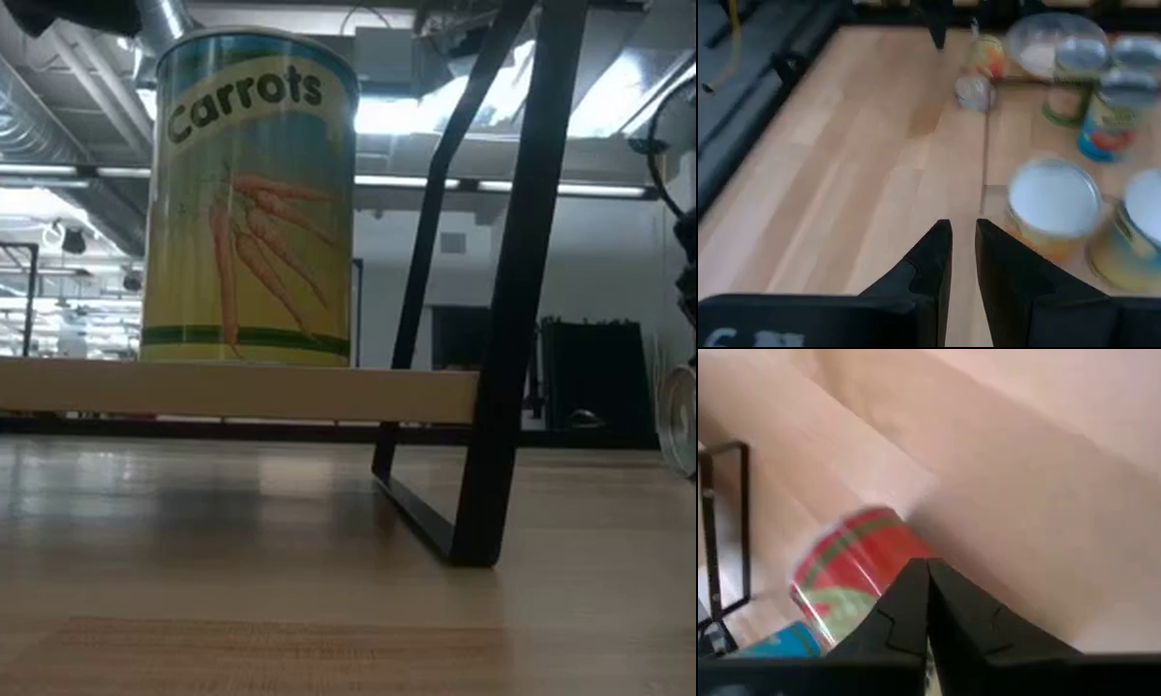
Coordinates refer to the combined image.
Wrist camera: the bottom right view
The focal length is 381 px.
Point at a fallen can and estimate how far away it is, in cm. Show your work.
Position in the image: (854, 567)
Edges: (804, 615), (902, 521)
Apparent size = sqrt((902 - 804)^2 + (615 - 521)^2) = 136 px
Actual size ≈ 5.8 cm
Distance from the camera = focal length * actual size / apparent size = 381 * 5.8 / 136 = 16.2 cm
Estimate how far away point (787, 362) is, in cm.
25.2
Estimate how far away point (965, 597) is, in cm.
7.9
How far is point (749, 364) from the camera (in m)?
0.294
